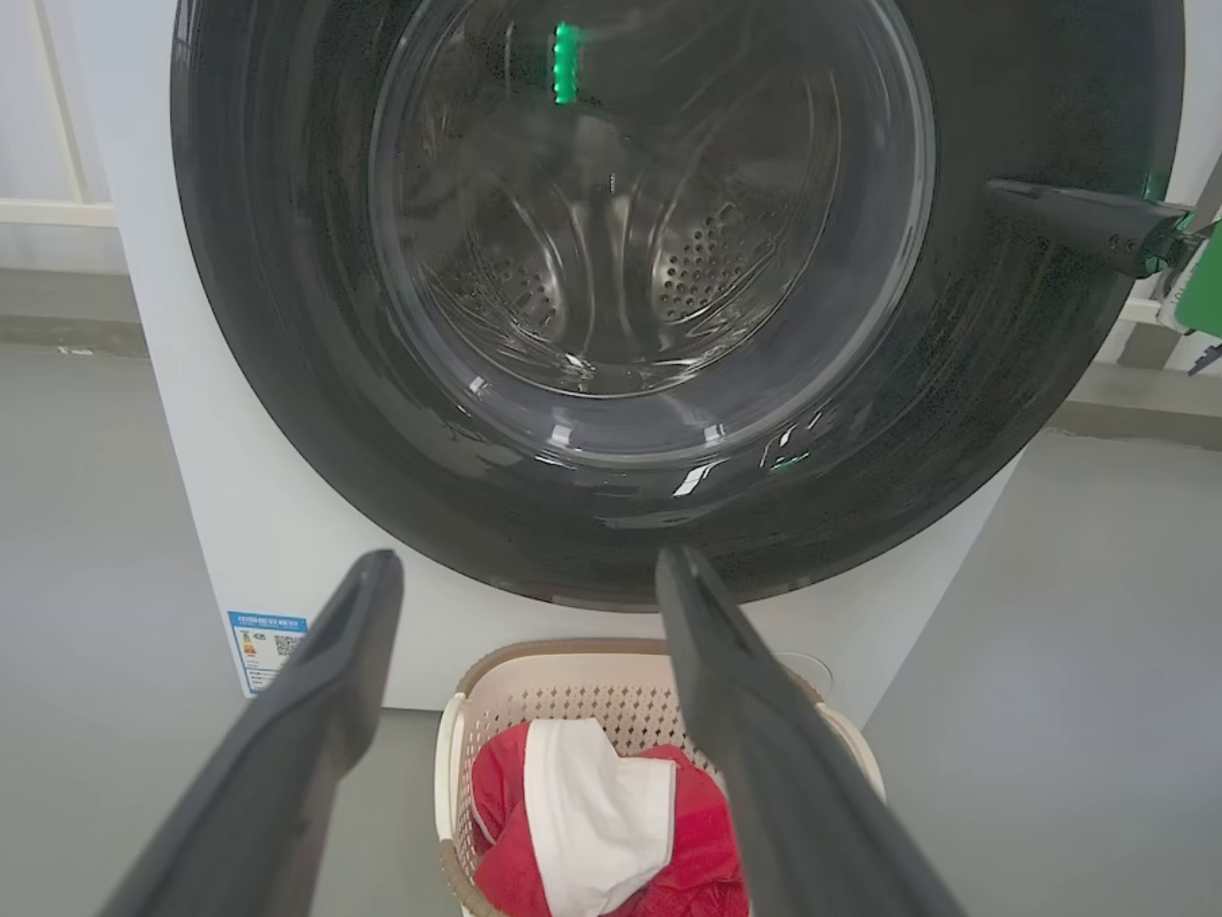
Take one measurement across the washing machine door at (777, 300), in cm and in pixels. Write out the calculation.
True span ≈ 52.0 cm
Edges: (208, 300), (1123, 300)
Apparent span = 1123 - 208 = 915 px
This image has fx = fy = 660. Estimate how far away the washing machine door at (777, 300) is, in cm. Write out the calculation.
Distance = focal length × true span / apparent span = 660 × 52.0 / 915 = 37.5 cm
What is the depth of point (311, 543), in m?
0.530
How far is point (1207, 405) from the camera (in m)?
1.371
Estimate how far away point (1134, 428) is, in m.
1.347
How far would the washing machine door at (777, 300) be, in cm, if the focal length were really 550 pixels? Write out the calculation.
Distance = focal length × true span / apparent span = 550 × 52.0 / 915 = 31.3 cm
